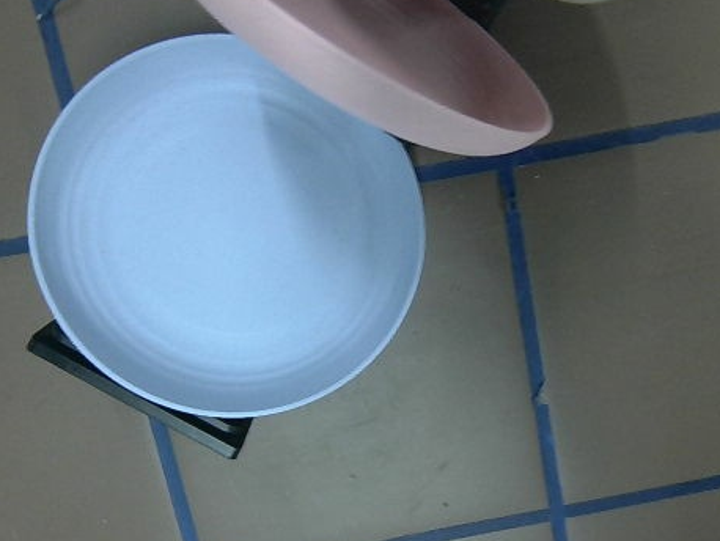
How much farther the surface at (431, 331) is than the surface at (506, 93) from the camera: 0.09 m.
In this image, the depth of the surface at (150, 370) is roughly 0.39 m.
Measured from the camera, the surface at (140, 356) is 0.40 m away.
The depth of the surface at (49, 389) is 0.46 m.
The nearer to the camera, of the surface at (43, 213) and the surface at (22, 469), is the surface at (43, 213).
